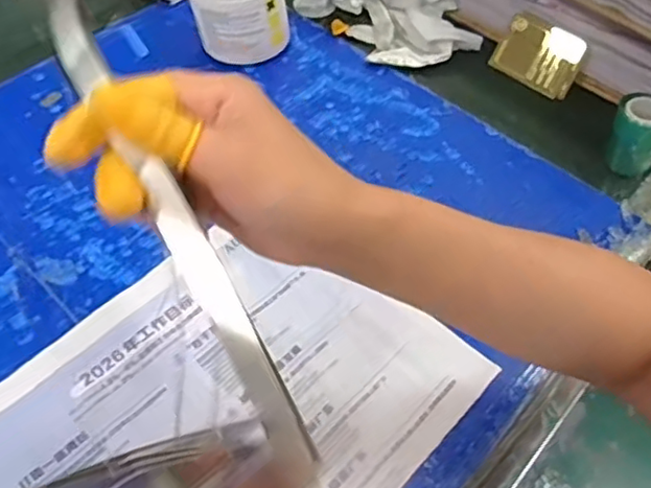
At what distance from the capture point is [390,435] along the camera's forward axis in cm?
46.1

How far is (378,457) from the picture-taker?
45.1 centimetres

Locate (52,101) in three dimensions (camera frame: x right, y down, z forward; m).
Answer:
(-0.270, -0.145, 0.699)

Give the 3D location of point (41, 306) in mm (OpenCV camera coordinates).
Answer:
(-222, 50, 558)

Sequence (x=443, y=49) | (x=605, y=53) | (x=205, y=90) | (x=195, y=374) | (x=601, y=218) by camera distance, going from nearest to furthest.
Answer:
(x=205, y=90) → (x=195, y=374) → (x=601, y=218) → (x=605, y=53) → (x=443, y=49)

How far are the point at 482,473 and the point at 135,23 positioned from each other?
62.5 cm

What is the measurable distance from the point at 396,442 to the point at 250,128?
272 mm

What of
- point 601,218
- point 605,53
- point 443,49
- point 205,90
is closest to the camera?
point 205,90

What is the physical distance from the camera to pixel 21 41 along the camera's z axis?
79.1 cm

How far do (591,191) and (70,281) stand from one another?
0.466m

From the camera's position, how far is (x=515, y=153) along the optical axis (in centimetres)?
61.3

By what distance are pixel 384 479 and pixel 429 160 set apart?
306 millimetres

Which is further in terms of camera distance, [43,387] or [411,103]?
[411,103]

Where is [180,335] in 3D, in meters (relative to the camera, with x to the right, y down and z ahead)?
(-0.109, 0.072, 0.528)

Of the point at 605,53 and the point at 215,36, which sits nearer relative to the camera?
the point at 605,53

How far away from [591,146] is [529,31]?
6.10 inches

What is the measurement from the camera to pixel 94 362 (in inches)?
20.53

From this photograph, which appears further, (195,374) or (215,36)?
(215,36)

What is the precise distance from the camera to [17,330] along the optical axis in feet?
1.798

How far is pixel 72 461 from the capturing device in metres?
0.474

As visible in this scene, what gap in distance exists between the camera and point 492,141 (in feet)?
2.042

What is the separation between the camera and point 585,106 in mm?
644

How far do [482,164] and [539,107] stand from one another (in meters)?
0.110
